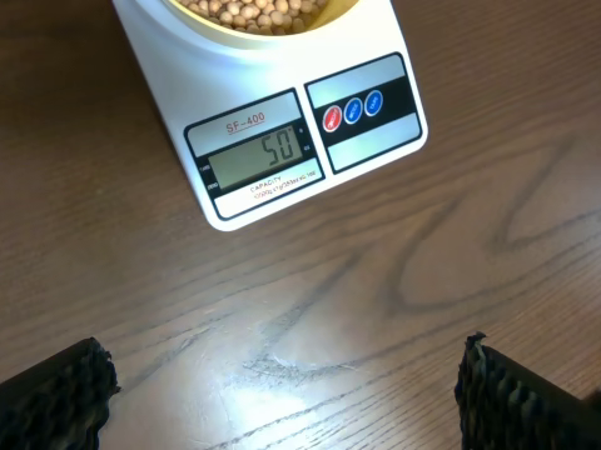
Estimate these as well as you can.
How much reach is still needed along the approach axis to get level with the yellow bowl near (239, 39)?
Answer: 12.5 cm
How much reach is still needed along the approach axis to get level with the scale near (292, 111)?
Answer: 16.4 cm
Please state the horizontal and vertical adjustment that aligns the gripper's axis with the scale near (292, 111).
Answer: right: 0.2 cm, up: 2.8 cm
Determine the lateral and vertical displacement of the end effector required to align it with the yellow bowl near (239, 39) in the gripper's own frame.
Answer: left: 2.1 cm, up: 6.7 cm
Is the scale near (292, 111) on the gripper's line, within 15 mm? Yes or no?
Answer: no
